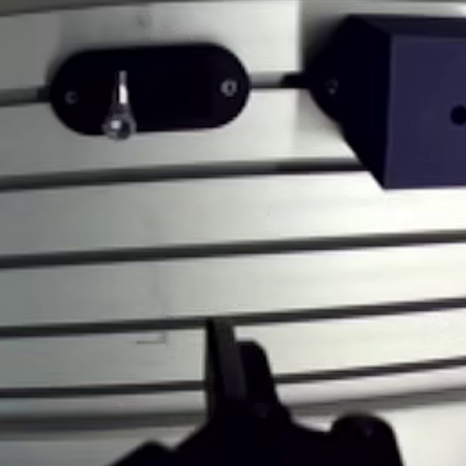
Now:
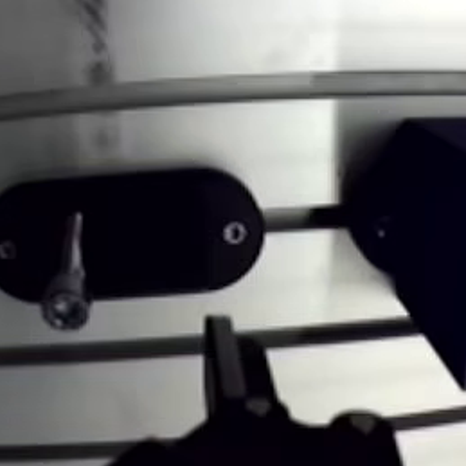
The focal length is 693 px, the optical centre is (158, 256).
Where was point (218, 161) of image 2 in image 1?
[219, 39]
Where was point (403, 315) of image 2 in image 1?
[350, 154]
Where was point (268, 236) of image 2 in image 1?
[253, 92]
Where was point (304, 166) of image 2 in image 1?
[278, 44]
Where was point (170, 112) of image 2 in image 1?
[187, 5]
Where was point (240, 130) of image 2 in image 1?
[234, 19]
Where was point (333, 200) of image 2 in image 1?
[298, 68]
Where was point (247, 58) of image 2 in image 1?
out of view
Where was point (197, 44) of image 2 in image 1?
out of view
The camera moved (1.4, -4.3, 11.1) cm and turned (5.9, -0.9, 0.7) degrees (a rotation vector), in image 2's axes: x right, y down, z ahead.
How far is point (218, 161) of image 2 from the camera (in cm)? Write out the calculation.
Same point in image 1: (219, 39)
Lens distortion: too large to triangulate
Depth by eye ≈ 24.8 cm
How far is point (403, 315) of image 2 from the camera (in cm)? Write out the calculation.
Same point in image 1: (350, 154)
Lens distortion: too large to triangulate
Depth by eye ≈ 27.4 cm
